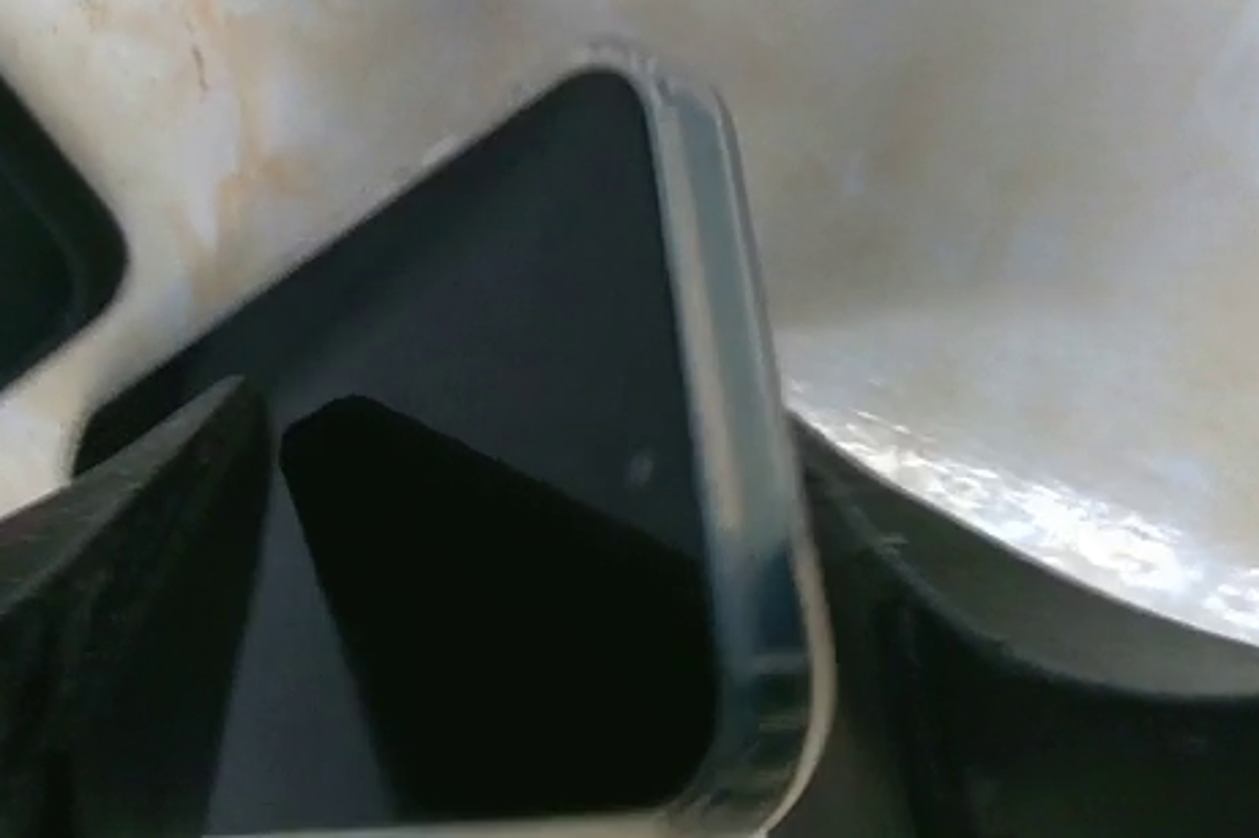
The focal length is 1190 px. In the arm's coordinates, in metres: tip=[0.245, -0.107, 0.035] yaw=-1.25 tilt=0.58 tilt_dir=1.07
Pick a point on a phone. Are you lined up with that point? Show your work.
Phone: at (539, 667)
Where the gripper would land: (488, 407)
Error right in the picture ≈ 0.023 m
Error up in the picture ≈ 0.002 m
Picture right, in the arm's axes = (cos(yaw), sin(yaw)) = (cos(-1.25), sin(-1.25)) = (0.315, -0.949)
Picture up, in the arm's axes = (-sin(yaw), cos(yaw)) = (0.949, 0.315)
Move = error right × picture right + error up × picture up = 0.023 × (0.315, -0.949) + 0.002 × (0.949, 0.315) = (0.009, -0.021) m
Target = tip + move = (0.245, -0.107) + (0.009, -0.021) = (0.254, -0.128) m
Length of the move = √(0.009² + (-0.021)²) = 0.023 m
Lined up (within 0.02 m)? 0.023 ≥ 0.02, so no
